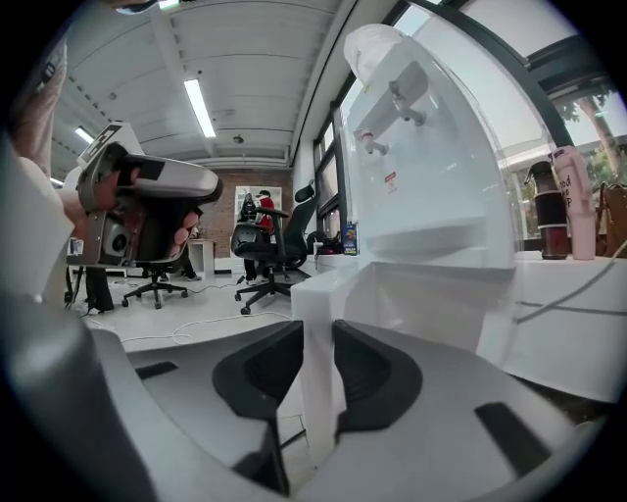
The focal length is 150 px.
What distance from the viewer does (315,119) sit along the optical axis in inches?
78.15

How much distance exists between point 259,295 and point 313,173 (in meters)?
2.32

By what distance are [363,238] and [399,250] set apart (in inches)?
4.68

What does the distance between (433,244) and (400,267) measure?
3.78 inches

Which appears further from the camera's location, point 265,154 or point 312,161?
point 265,154

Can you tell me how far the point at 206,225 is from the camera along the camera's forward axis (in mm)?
3020

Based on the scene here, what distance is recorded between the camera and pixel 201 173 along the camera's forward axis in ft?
0.33

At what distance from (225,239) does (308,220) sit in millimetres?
2691

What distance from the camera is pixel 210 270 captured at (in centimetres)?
284.1

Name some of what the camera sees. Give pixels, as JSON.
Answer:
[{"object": "door", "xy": [317, 324]}]

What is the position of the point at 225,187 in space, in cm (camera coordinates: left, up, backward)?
(214.8, 150.5, -310.5)

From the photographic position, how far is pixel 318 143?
2.50 meters

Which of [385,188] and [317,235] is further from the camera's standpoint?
[317,235]

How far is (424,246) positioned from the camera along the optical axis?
0.17 metres

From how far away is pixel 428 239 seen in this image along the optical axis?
0.17 metres

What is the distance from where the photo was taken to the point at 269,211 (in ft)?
3.17

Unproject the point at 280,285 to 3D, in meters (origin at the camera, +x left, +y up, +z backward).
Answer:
(0.304, -0.312, -1.269)

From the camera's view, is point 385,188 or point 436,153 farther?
point 385,188
